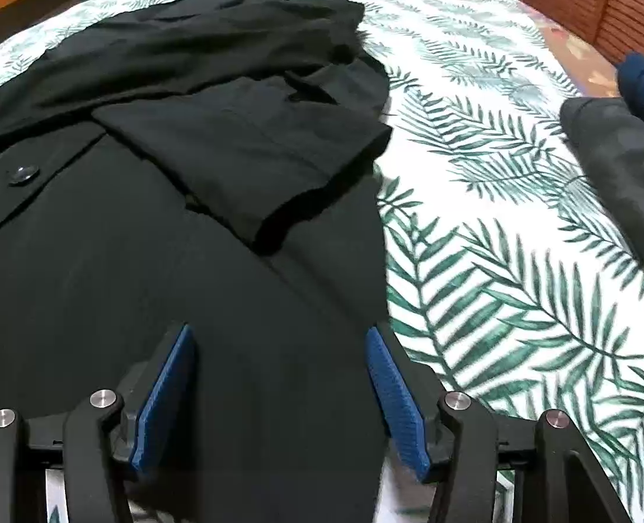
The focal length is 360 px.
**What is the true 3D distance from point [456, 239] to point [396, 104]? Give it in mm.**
170

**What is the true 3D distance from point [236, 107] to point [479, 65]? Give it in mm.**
346

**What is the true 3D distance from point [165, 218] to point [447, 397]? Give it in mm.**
147

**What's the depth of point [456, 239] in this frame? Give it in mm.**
180

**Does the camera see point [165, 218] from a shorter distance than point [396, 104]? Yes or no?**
yes

